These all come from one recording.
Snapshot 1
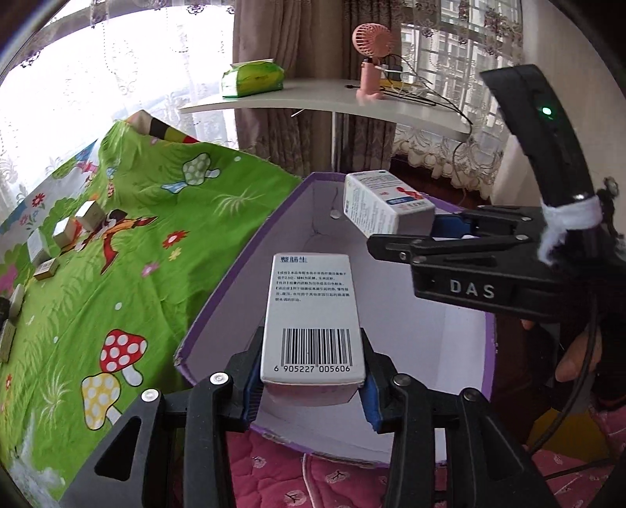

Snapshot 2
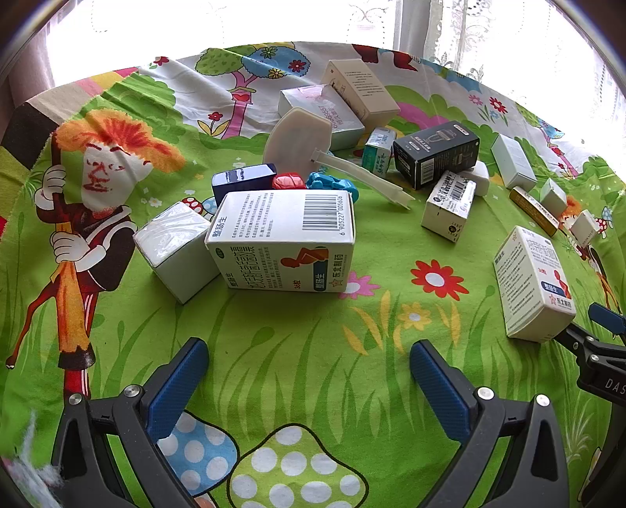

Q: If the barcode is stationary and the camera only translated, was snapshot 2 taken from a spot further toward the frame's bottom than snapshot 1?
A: yes
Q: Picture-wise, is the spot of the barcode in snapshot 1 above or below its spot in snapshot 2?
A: below
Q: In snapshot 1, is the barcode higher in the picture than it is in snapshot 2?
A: no
